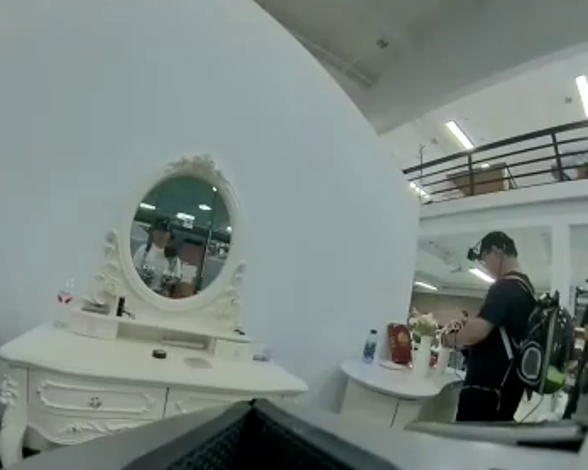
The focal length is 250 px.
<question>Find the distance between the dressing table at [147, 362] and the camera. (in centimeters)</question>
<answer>Looks like 66.4 cm.</answer>
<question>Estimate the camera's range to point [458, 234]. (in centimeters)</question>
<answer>Roughly 359.1 cm.</answer>
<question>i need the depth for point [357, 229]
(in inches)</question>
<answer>It's roughly 67.8 in from the lens.</answer>
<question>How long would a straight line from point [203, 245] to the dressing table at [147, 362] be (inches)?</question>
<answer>Looks like 24.8 in.</answer>
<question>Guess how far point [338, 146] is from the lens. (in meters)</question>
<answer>1.744 m.</answer>
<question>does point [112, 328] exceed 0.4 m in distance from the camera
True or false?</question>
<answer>true</answer>
